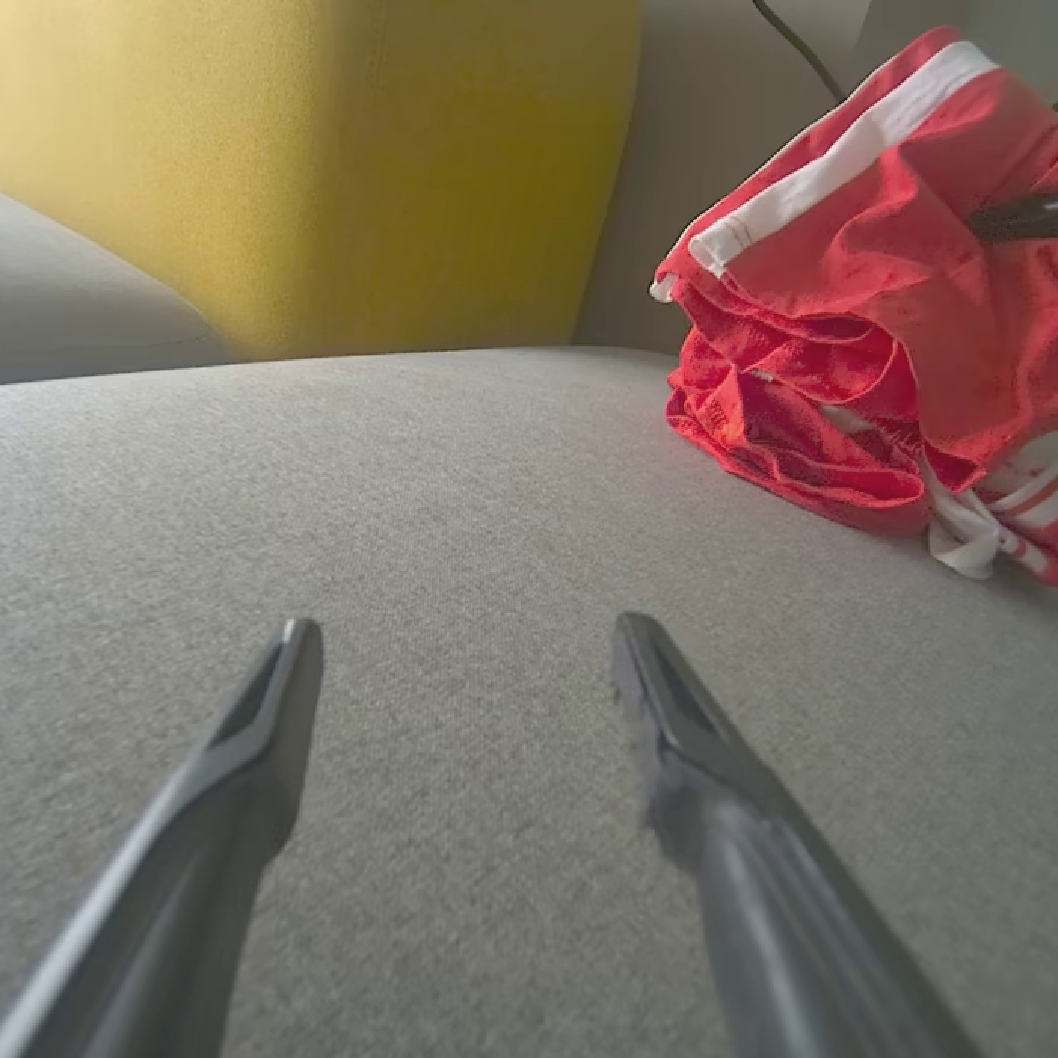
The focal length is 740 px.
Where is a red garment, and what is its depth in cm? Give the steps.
Pixel: (901, 344)
Edges: (786, 146), (1028, 441)
Size in the image = √((1028 − 786)² + (441 − 146)²) = 382 px
Real size ≈ 15.0 cm
Distance = focal length × real size / size in the image = 740 × 15.0 / 382 = 29.1 cm
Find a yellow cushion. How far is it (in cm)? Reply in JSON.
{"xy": [337, 156], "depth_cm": 48.5}
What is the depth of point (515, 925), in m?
0.122
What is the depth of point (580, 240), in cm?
63.2
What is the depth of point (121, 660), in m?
0.156
